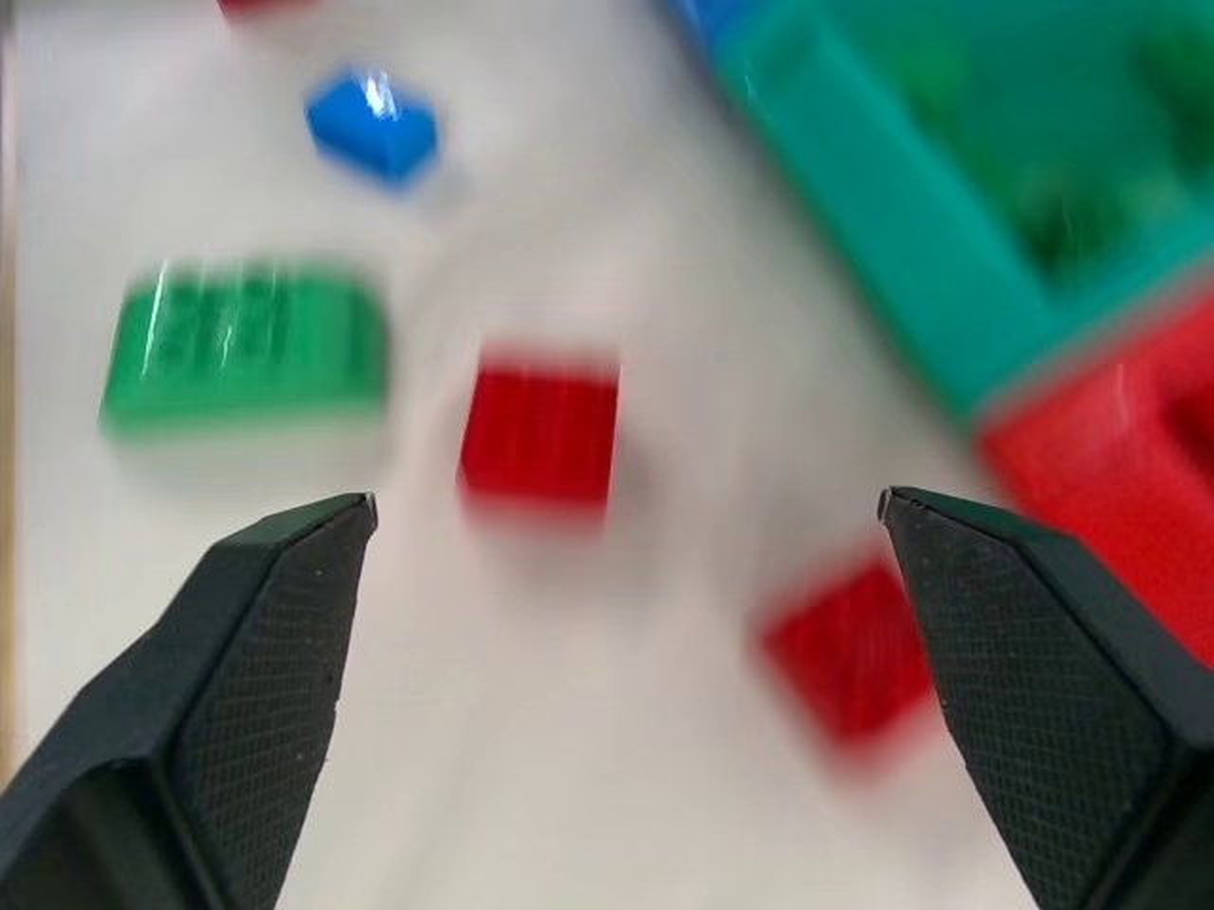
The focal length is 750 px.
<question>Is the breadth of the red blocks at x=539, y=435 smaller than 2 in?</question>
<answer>Yep.</answer>
